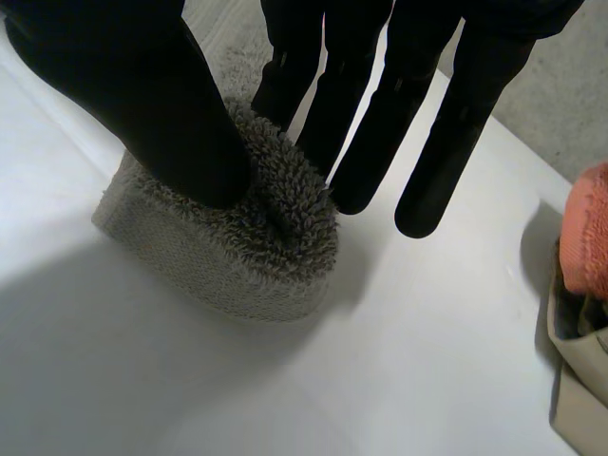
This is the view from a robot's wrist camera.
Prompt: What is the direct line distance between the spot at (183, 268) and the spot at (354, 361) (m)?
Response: 0.07 m.

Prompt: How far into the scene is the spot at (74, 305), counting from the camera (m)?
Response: 0.11 m.

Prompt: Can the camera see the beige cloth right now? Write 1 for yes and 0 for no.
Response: 1

